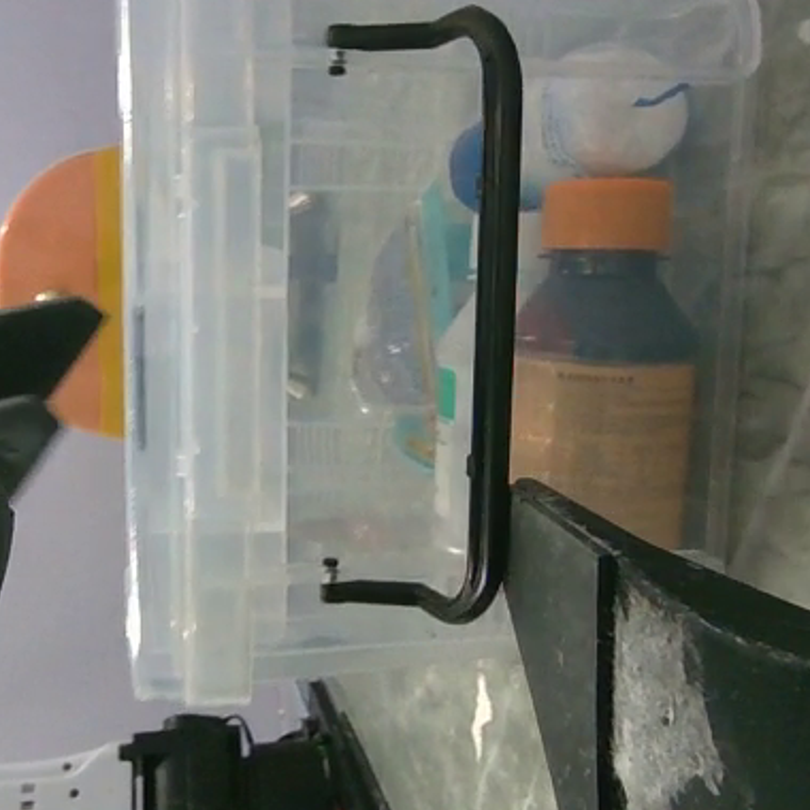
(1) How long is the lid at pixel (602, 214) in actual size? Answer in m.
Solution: 0.028 m
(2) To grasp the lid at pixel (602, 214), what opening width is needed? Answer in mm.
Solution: 16 mm
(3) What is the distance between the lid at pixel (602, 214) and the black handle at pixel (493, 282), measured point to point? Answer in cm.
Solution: 7.5 cm
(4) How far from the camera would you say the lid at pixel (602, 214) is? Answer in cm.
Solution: 18.9 cm
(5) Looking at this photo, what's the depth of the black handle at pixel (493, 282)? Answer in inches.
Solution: 5.1 in
